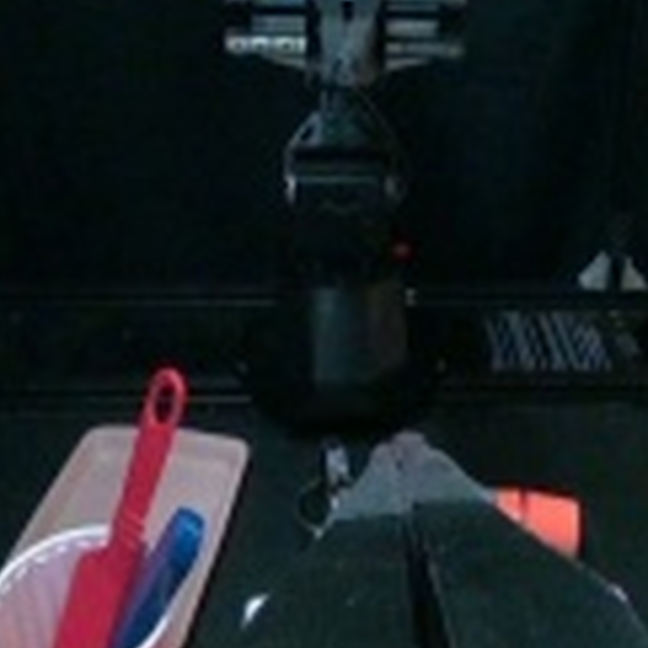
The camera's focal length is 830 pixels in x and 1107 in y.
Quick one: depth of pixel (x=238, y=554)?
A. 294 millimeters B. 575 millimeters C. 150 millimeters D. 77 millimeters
B
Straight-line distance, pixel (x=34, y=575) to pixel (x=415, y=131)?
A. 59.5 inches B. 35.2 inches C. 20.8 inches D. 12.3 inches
C
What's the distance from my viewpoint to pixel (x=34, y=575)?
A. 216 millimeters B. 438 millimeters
B
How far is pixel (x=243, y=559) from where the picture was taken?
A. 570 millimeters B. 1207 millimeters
A
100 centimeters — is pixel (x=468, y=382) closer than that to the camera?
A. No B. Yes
B
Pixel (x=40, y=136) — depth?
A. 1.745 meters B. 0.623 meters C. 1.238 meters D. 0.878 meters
D
